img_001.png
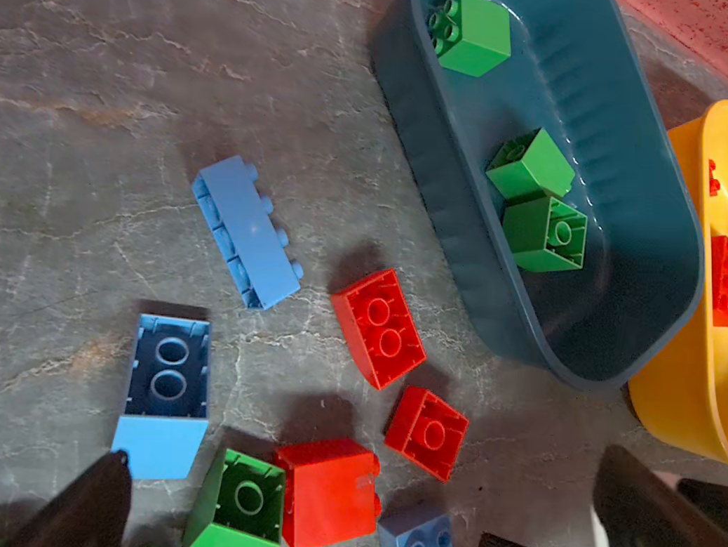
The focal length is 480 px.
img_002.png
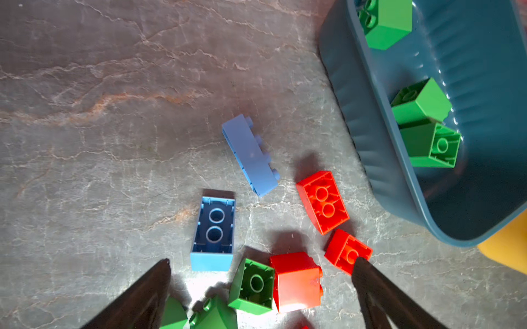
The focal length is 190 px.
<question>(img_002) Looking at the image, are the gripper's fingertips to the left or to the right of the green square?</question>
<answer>left</answer>
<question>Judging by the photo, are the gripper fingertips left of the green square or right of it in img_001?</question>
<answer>left</answer>
